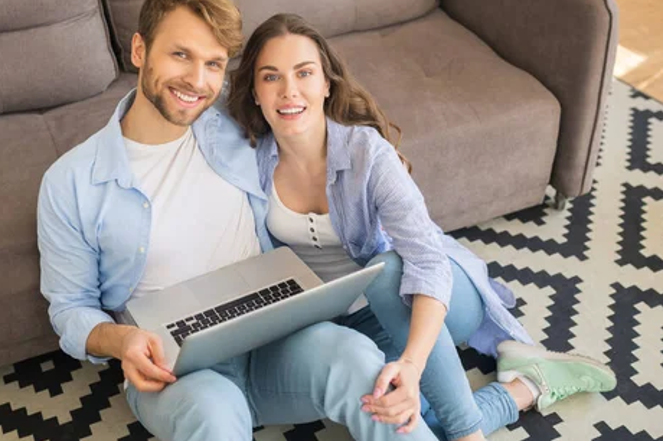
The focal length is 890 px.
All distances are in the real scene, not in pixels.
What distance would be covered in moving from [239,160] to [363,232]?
27cm

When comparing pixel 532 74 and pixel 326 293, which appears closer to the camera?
pixel 326 293

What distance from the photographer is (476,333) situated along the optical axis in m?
1.94

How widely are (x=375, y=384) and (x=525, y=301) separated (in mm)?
801

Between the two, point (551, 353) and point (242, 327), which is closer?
point (242, 327)

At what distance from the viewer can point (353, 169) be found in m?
1.66

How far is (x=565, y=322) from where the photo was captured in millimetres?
2089

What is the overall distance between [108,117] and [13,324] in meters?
0.56

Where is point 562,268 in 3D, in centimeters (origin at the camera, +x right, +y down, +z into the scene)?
(57, 12, 225)

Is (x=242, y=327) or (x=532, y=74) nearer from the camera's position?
(x=242, y=327)

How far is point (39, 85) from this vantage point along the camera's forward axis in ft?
7.01

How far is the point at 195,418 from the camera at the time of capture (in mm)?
1393

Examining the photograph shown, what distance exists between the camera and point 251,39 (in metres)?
1.63

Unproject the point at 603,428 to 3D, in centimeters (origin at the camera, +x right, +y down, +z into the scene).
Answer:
(55, 42, 184)

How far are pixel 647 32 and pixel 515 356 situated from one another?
200cm

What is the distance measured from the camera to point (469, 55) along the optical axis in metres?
2.38

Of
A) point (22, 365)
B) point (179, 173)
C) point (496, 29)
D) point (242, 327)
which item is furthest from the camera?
point (496, 29)

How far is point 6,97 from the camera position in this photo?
2117 mm

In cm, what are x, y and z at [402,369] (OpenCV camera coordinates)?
(12, 25, 149)

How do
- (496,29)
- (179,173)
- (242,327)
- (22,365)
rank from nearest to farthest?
(242,327) → (179,173) → (22,365) → (496,29)

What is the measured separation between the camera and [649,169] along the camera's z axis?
2606 mm

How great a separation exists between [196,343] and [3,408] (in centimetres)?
80

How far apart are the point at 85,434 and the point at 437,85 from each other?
3.87ft
